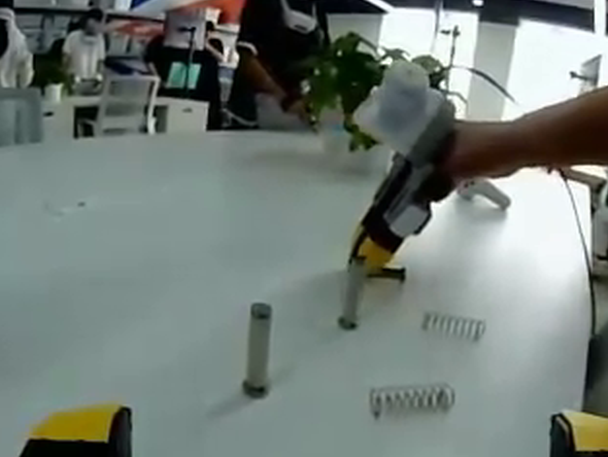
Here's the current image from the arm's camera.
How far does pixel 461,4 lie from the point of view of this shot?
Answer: About 4.532 m.
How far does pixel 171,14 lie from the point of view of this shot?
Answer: About 3.538 m.
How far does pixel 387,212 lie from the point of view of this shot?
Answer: About 0.359 m.
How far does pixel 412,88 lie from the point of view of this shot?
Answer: About 0.308 m.
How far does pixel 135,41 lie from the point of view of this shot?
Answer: About 4.155 m.
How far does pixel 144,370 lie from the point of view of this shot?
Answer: About 0.239 m.
